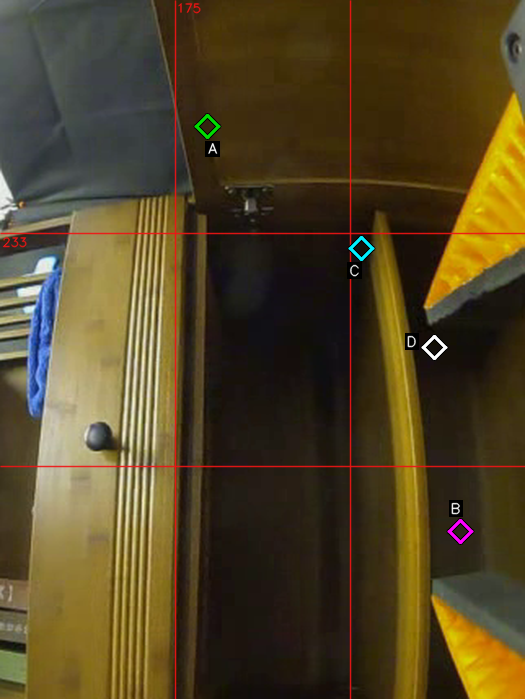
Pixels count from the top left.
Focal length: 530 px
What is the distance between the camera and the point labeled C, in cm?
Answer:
64.4 centimetres.
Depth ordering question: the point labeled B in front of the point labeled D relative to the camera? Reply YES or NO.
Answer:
YES.
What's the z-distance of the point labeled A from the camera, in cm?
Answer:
46.5 centimetres.
